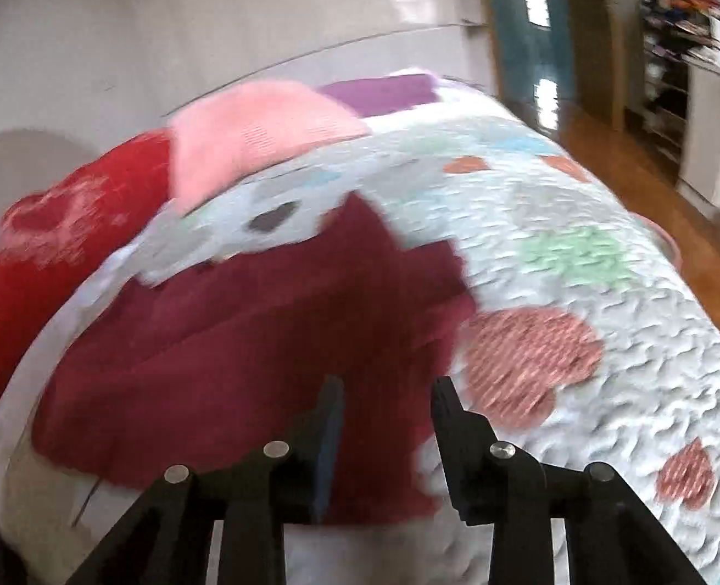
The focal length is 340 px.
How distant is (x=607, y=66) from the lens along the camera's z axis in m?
1.445

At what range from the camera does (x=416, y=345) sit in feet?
0.587

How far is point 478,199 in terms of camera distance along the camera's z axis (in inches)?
12.88

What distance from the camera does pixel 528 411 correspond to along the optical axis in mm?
164

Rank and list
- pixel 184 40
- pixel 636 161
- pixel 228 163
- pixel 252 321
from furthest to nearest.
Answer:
pixel 184 40 > pixel 636 161 > pixel 228 163 > pixel 252 321

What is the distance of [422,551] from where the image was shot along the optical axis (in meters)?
0.128

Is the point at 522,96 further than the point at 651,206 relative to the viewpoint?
Yes

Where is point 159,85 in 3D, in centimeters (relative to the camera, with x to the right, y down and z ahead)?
(-143.7, -144.2, 174.2)

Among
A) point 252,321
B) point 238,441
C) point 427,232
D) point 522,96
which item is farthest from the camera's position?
point 522,96

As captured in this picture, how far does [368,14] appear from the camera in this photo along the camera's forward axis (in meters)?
1.496

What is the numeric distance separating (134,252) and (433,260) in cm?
58.5

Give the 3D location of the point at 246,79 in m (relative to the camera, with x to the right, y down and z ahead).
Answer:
(-0.748, -1.360, 1.774)

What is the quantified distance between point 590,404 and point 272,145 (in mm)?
639

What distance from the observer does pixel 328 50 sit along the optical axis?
1662mm

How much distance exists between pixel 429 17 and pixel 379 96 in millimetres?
1353

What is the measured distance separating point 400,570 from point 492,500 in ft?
0.362

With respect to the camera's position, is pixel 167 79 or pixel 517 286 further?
pixel 167 79

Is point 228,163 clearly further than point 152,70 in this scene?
No

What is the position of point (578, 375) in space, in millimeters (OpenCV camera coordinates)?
(129, 50, 167)

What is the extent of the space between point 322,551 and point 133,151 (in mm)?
920

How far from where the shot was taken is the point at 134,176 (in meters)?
0.632

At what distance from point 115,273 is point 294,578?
1.919 feet

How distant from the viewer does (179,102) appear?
185.2 cm
